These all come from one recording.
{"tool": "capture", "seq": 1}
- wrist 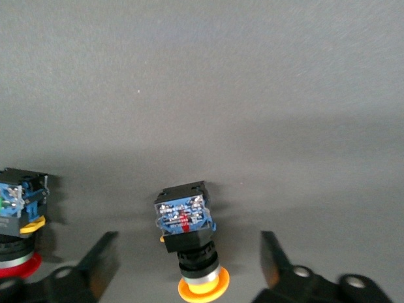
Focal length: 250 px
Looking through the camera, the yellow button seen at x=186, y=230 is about 17.3 centimeters away.
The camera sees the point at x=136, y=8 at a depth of 16.5 centimeters.
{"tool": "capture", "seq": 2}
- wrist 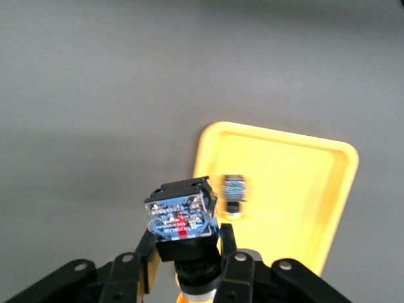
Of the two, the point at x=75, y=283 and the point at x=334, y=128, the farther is the point at x=334, y=128.
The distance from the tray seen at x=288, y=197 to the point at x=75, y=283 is 42.2 centimeters.
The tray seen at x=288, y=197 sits 46.5 centimeters from the camera.
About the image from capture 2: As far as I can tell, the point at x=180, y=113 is 42.0 centimeters from the camera.
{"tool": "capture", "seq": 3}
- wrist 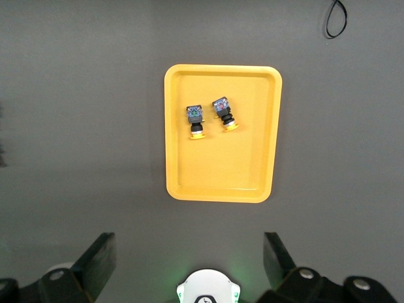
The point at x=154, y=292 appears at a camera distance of 78.7 centimeters.
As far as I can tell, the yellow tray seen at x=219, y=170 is 66.0 centimeters from the camera.
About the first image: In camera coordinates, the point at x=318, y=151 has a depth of 18.1 centimeters.
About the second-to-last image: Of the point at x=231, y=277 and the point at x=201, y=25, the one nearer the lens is the point at x=231, y=277.
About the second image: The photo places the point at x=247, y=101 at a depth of 41.9 centimeters.
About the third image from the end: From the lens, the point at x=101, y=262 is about 12.6 centimeters away.
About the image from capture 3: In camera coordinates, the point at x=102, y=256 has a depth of 13.1 centimeters.
